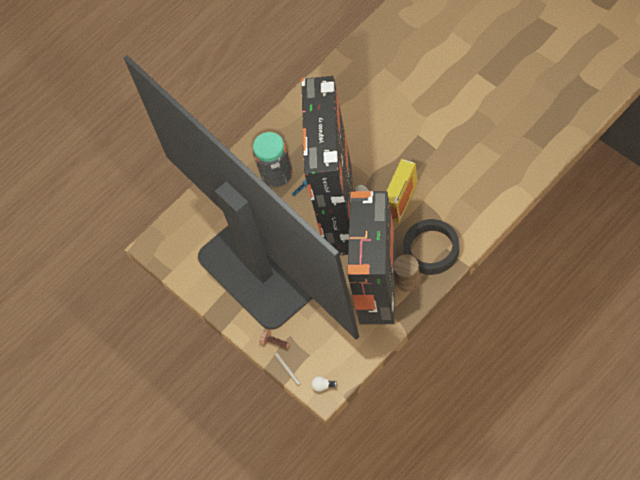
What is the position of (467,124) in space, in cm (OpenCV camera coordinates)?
(27.6, -21.6, 250.7)

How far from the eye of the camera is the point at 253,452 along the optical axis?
9.734 ft

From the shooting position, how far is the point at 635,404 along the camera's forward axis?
2.91 metres

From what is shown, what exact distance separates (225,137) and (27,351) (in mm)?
718

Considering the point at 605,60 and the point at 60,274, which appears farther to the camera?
the point at 60,274

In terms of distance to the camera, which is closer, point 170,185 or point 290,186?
point 290,186

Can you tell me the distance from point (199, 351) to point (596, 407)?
904 mm

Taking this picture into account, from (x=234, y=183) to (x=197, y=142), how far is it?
0.09 meters

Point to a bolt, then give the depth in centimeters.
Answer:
[272, 339], 233.2 centimeters

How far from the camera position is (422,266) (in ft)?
7.73

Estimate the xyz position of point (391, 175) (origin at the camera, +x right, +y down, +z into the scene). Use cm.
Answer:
(13.2, -11.9, 247.6)

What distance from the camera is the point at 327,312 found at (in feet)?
7.43

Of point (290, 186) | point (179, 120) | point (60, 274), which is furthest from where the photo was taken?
point (60, 274)

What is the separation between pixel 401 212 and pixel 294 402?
75.0cm

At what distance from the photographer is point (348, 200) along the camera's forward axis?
2331mm

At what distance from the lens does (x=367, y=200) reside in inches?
87.65

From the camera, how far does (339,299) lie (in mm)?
2129

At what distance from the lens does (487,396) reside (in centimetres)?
296.0
